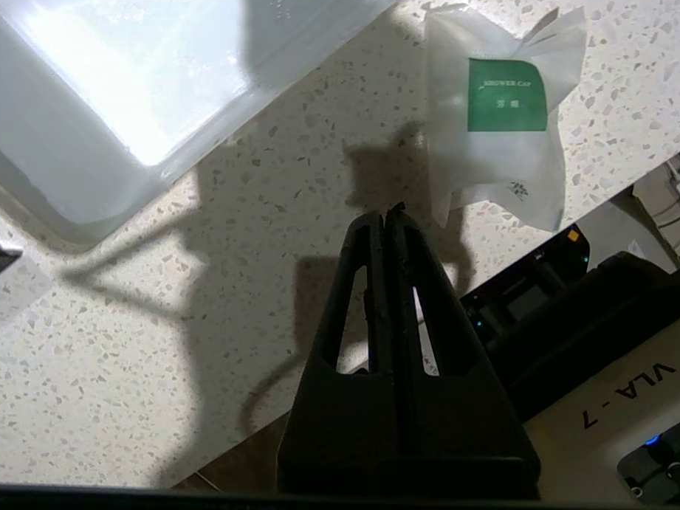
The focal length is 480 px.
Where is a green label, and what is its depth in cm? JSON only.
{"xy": [508, 97], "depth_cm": 17.8}
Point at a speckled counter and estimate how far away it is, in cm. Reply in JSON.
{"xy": [92, 347], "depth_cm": 23.6}
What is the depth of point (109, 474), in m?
0.27
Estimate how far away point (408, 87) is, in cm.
20.0
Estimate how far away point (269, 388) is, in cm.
25.4
